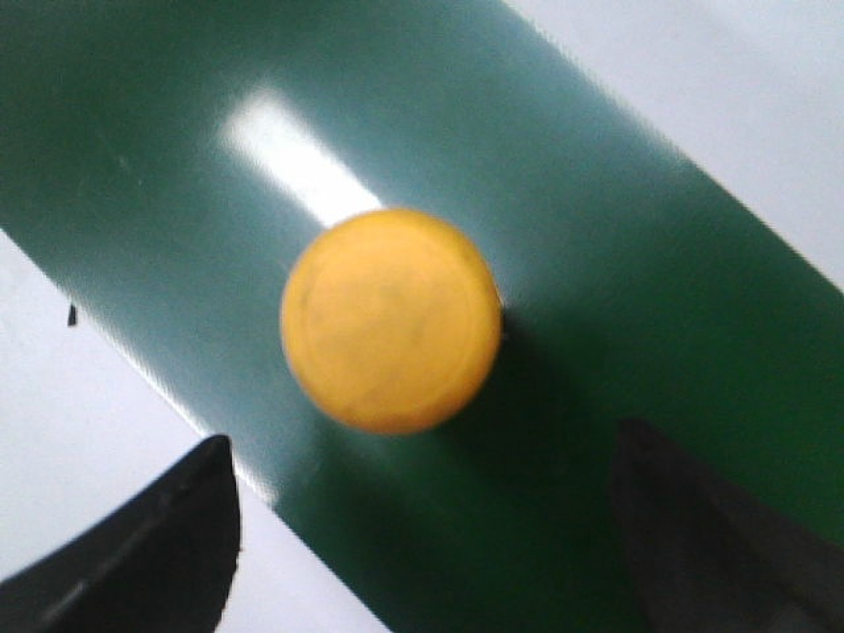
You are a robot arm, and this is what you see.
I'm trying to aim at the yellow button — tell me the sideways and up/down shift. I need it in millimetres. 8 mm to the left and 30 mm up.
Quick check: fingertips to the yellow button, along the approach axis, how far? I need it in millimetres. About 9 mm.
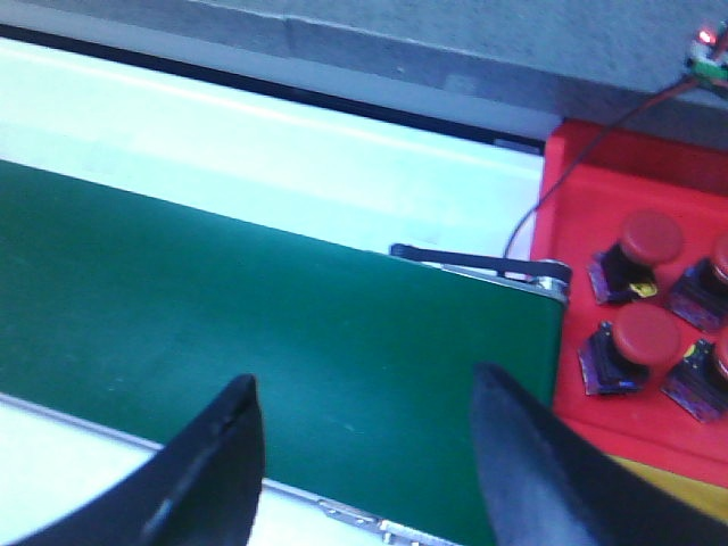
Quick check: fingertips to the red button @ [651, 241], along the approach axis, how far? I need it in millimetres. About 236 mm.
